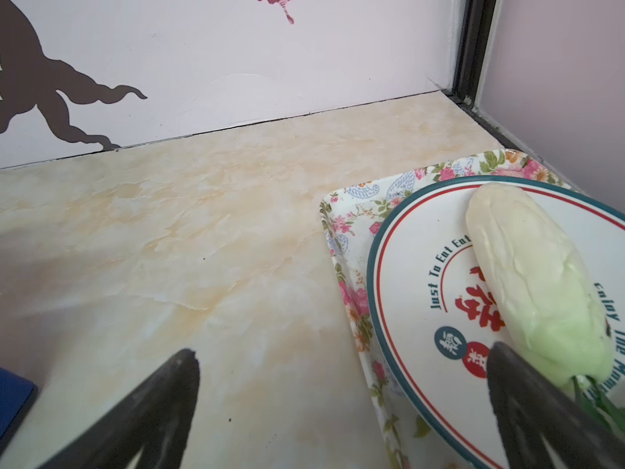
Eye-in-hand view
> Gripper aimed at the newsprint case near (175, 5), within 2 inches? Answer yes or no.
no newsprint case in this image
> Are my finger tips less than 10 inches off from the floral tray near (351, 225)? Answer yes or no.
yes
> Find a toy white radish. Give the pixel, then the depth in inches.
(532, 280), 6.6 inches
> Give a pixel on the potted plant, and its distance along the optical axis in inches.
not visible
